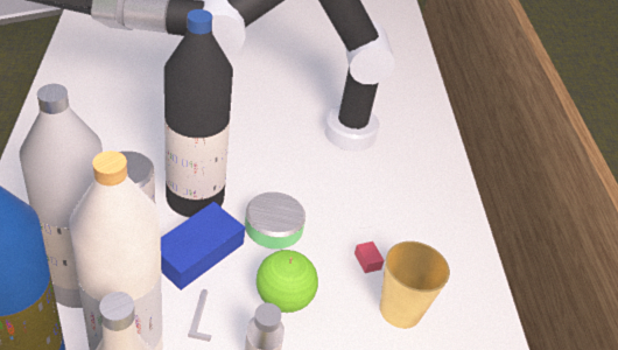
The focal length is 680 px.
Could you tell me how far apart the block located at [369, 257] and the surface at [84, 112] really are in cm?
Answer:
roughly 53.1 cm
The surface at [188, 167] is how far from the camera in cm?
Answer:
roughly 90.2 cm
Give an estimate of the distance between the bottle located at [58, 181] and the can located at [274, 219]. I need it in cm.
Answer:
roughly 34.2 cm
